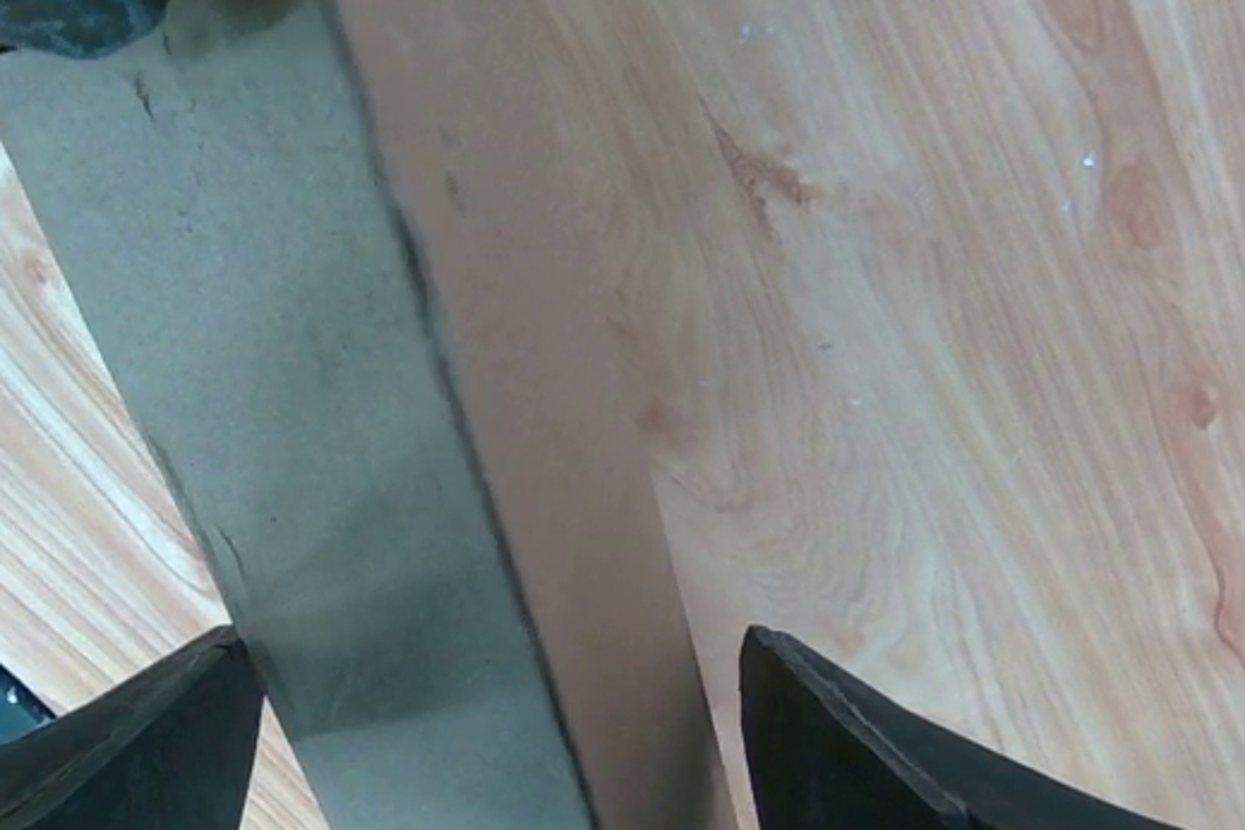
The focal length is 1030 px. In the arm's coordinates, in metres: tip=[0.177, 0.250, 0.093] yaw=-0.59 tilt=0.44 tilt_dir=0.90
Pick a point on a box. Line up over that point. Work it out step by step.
Box: at (452, 560)
Going straight down, the gripper lands at: (459, 653)
Gap right in the picture ≈ 0.000 m
Gap up in the picture ≈ 0.027 m
Picture right, in the arm's axes = (cos(yaw), sin(yaw)) = (cos(-0.59), sin(-0.59)) = (0.831, -0.556)
Picture up, in the arm's axes = (-sin(yaw), cos(yaw)) = (0.556, 0.831)
Move = gap right × picture right + gap up × picture up = 0.000 × (0.831, -0.556) + 0.027 × (0.556, 0.831) = (0.015, 0.022) m
Target = tip + move = (0.177, 0.250) + (0.015, 0.022) = (0.192, 0.272) m
Distance to move = √(0.015² + 0.022²) = 0.027 m
Already lined up (within 0.02 m)? 0.027 ≥ 0.02, so no
